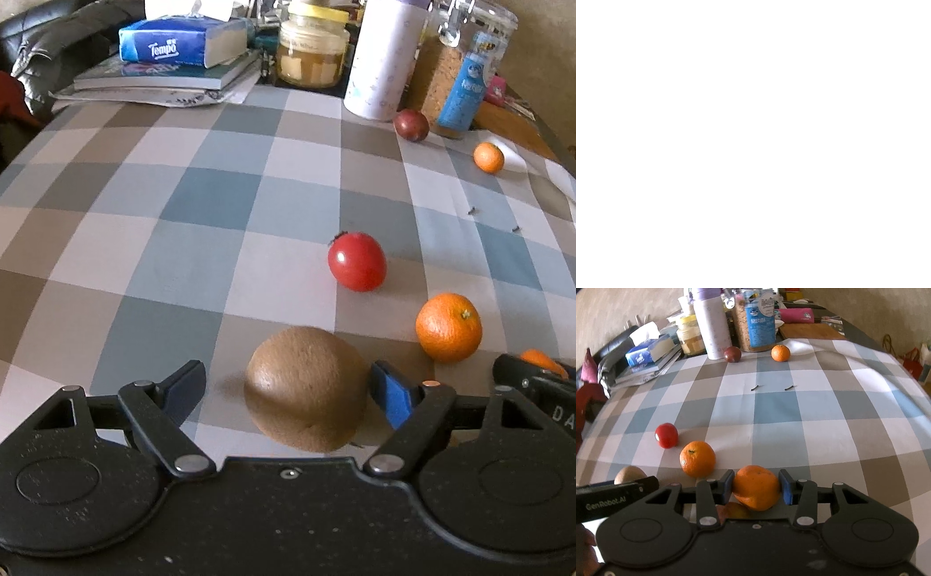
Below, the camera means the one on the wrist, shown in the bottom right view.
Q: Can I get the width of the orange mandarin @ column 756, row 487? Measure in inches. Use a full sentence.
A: Side to side, the width of the orange mandarin @ column 756, row 487 is about 1.5 in.
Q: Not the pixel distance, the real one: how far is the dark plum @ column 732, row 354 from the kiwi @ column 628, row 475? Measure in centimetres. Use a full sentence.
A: A string stretched from the dark plum @ column 732, row 354 to the kiwi @ column 628, row 475 would measure 29.1 cm.
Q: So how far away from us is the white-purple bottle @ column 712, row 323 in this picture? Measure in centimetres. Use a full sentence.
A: Measured from the camera, the white-purple bottle @ column 712, row 323 is 29.1 cm away.
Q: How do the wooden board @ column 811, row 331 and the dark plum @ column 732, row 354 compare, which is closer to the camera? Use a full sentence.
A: The nearer to the camera, of the wooden board @ column 811, row 331 and the dark plum @ column 732, row 354, is the dark plum.
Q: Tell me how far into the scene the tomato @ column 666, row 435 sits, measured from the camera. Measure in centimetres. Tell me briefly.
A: The tomato @ column 666, row 435 sits 19.8 cm from the camera.
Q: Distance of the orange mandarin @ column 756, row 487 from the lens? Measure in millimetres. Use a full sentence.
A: The camera sees the orange mandarin @ column 756, row 487 at a depth of 115 mm.
